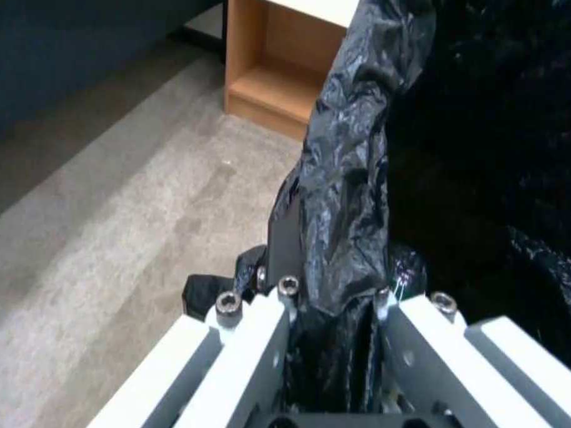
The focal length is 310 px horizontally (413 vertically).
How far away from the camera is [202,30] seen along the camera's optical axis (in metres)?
1.220

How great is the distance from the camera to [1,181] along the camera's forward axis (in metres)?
0.636

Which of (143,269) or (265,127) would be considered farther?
(265,127)

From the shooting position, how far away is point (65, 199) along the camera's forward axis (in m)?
0.638

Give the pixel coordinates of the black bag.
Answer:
(353, 176)

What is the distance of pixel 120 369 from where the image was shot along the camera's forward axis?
0.467m

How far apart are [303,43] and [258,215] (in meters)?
0.597

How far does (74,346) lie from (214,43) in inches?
39.03

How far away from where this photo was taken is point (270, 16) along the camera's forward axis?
1.077 meters

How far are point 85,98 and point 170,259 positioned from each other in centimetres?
54.1

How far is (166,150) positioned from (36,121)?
32.5 centimetres

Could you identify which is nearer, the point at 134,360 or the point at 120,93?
the point at 134,360

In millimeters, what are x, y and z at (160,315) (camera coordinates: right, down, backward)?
(-216, 132, -529)

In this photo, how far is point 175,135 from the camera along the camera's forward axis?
33.23 inches

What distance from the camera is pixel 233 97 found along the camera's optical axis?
0.939 metres

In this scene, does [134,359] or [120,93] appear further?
[120,93]

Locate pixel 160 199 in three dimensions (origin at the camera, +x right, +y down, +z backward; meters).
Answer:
(-0.282, -0.024, -0.688)

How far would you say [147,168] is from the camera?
0.743 m
